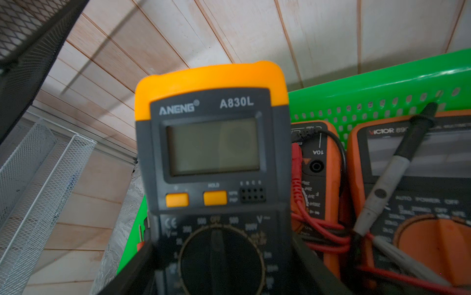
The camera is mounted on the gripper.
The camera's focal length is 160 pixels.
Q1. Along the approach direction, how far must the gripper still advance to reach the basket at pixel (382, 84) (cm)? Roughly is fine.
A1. Something like 7 cm.

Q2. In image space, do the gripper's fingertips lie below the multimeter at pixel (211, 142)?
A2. Yes.

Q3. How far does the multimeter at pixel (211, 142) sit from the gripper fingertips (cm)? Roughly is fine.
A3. The gap is 6 cm.

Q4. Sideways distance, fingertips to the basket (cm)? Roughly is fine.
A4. 12 cm to the right, roughly.

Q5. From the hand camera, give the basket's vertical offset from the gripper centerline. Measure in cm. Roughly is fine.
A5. Jog 7 cm up.

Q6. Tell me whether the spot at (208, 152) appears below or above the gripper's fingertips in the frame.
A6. The spot at (208, 152) appears above the gripper's fingertips in the frame.

